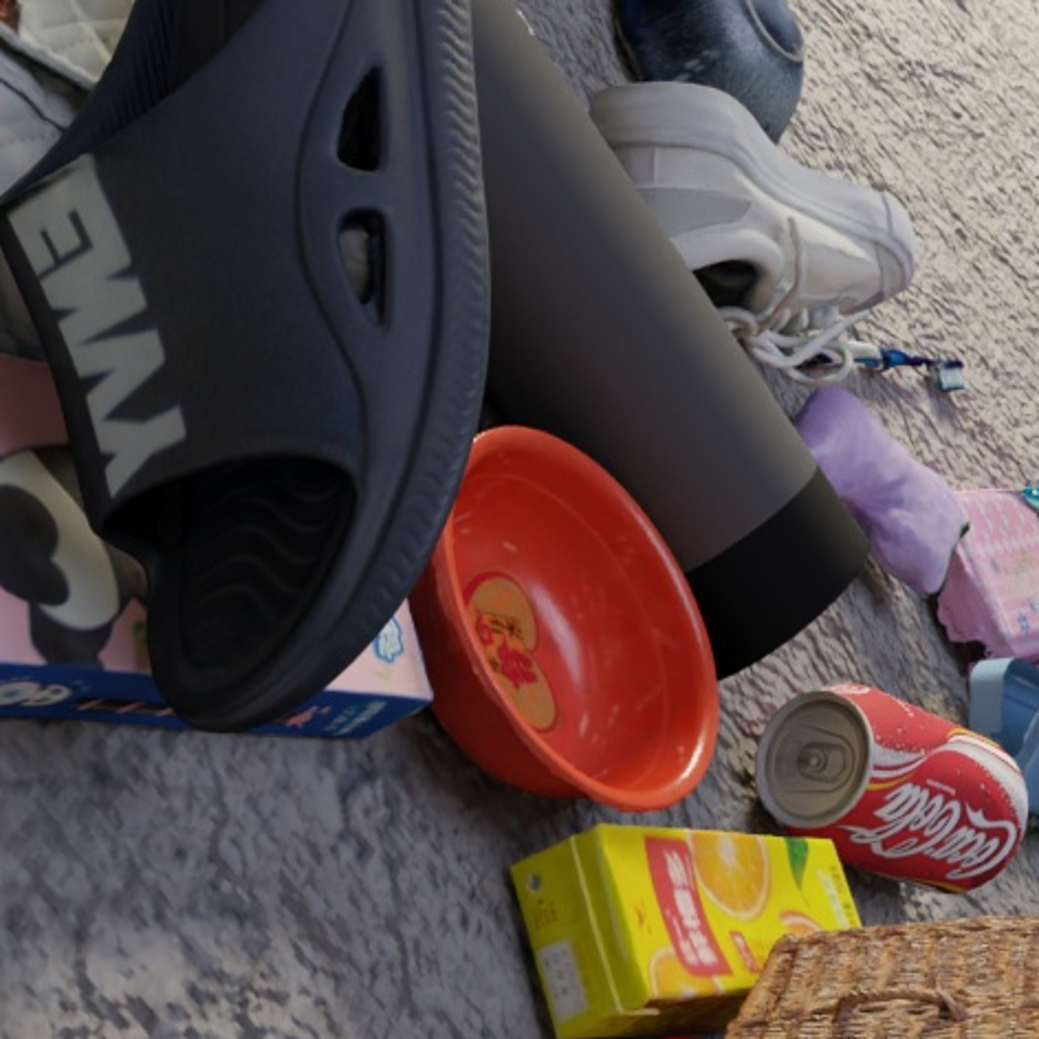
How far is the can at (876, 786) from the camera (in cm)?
75.7
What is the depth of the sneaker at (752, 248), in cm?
83.6
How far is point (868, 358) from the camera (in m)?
0.967
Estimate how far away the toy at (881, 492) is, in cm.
87.7
